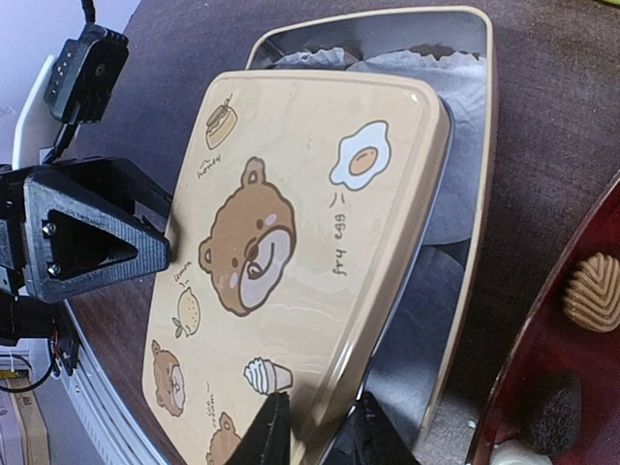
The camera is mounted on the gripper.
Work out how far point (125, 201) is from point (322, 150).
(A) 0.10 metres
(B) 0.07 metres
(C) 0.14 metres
C

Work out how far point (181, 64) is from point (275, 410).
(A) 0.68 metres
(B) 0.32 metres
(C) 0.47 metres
B

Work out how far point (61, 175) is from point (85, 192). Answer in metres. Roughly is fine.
0.02 metres.

